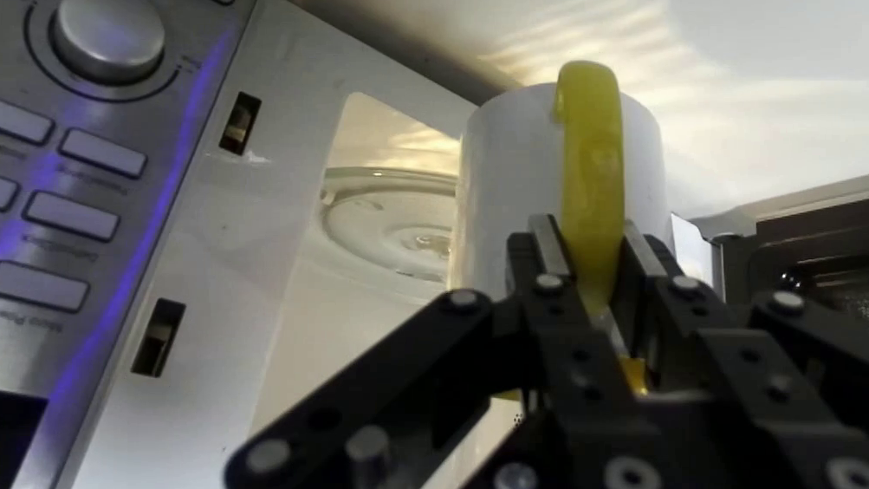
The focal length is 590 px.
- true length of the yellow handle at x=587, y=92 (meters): 0.073
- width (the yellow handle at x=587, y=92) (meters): 0.016
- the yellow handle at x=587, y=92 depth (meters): 0.170
